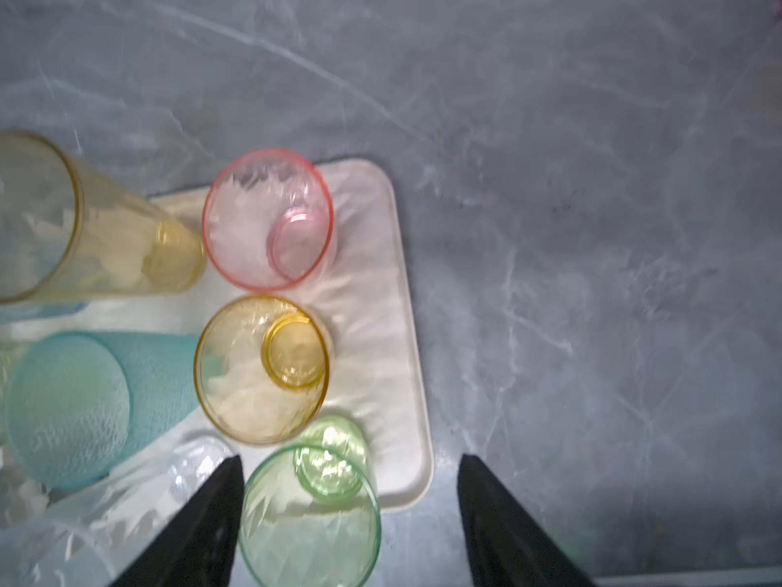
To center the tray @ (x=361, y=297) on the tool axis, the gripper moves 0.6 in to the right and 1.9 in down.
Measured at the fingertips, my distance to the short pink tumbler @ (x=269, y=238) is 9.1 in.
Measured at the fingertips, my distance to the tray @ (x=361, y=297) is 7.6 in.
